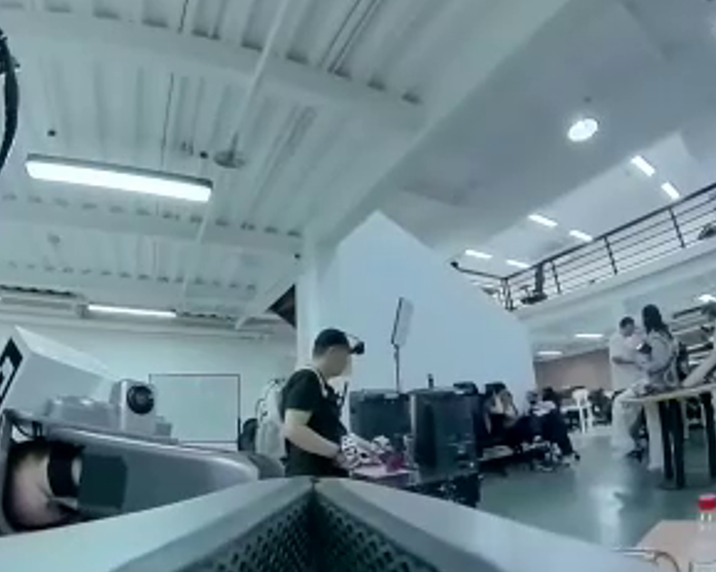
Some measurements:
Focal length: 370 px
[request] What depth does the camera see the surface at 578,112 at?
[reply] about 5.2 m
[request] What depth does the camera see the surface at 162,184 at?
[reply] about 2.1 m
[request] What depth does the camera see the surface at 6,189 at?
[reply] about 2.3 m
[request] What depth does the camera see the surface at 105,63 at?
[reply] about 1.6 m
